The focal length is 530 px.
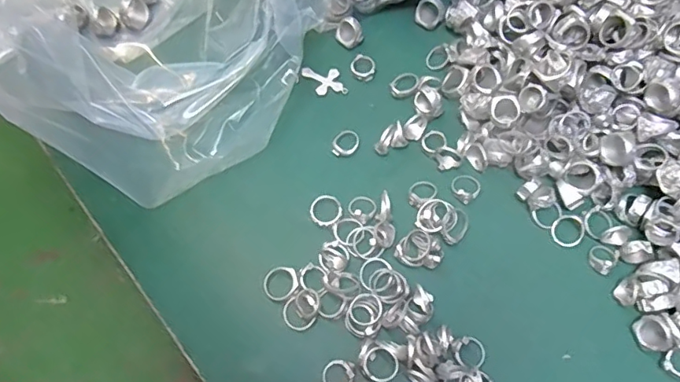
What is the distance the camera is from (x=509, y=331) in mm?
378

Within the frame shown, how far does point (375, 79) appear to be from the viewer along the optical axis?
0.46m

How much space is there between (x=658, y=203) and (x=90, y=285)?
1.08m

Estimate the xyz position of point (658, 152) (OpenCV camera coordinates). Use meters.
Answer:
(0.246, -0.029, 0.408)

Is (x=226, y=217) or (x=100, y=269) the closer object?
(x=226, y=217)

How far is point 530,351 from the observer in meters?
0.37

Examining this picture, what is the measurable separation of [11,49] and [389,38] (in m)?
0.30

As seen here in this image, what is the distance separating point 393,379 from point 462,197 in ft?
0.48

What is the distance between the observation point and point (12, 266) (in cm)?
117.1

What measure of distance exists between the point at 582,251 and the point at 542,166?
7.0 cm

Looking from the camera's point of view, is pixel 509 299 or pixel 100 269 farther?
pixel 100 269

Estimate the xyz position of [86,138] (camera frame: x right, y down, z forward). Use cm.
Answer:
(-20.4, -4.2, 42.6)

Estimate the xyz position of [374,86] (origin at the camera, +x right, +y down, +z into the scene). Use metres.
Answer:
(0.030, -0.091, 0.462)

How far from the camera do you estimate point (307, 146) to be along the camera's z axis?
1.407 feet

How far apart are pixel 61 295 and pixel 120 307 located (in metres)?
0.12

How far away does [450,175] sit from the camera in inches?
16.59

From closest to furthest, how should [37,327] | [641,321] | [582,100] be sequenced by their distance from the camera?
[641,321] → [582,100] → [37,327]

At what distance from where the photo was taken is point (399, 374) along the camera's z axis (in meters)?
0.36

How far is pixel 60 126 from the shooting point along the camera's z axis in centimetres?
41.4

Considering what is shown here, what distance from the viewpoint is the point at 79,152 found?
41.3 cm

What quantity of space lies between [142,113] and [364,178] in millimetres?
190

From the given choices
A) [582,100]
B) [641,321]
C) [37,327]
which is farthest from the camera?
[37,327]

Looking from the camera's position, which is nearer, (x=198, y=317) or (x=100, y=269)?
(x=198, y=317)
